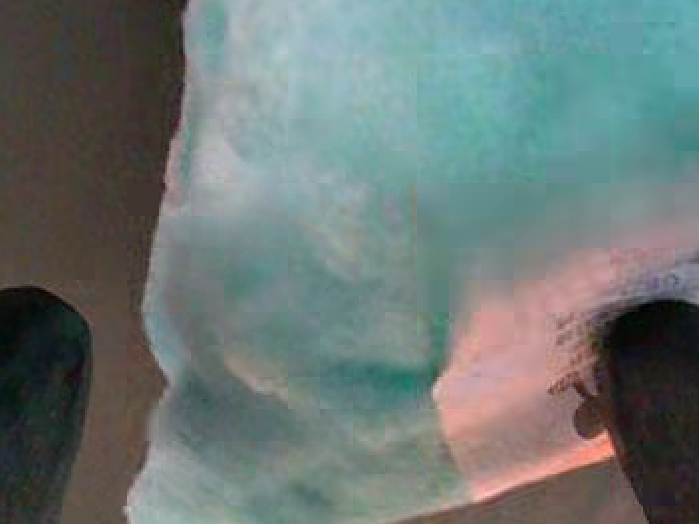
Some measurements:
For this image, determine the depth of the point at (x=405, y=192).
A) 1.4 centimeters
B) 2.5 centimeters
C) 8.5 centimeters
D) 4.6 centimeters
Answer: C) 8.5 centimeters
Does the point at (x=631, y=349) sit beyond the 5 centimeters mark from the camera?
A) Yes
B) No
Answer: A) Yes
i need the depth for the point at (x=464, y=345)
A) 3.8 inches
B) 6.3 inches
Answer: A) 3.8 inches
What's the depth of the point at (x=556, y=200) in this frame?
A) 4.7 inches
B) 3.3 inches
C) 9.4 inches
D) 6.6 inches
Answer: B) 3.3 inches
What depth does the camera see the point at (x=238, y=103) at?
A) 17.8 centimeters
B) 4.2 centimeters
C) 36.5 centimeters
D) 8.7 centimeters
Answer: D) 8.7 centimeters
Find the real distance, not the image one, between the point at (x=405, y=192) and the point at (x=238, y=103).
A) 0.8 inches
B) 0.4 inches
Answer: A) 0.8 inches
